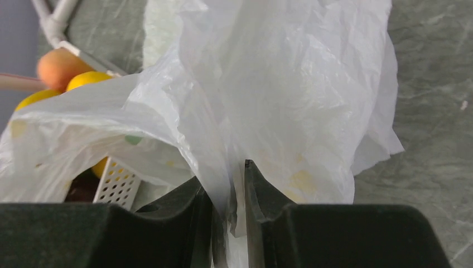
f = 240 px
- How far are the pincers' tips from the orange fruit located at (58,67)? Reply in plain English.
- 359 mm in a straight line.
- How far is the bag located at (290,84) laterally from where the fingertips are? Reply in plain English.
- Just about 48 mm to the right.
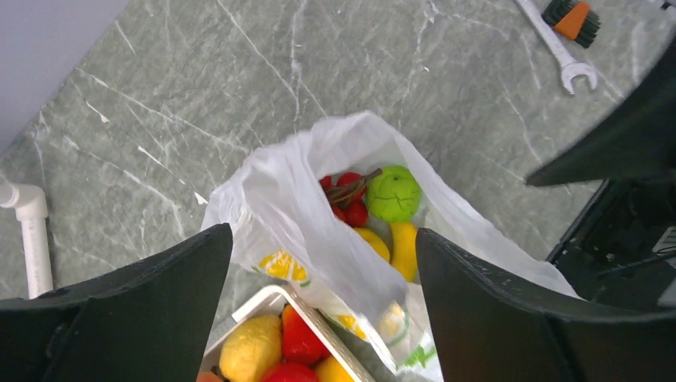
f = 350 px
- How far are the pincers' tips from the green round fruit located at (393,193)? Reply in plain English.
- 263 mm in a straight line.
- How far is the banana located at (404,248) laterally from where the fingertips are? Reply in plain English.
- Just about 89 mm to the right.
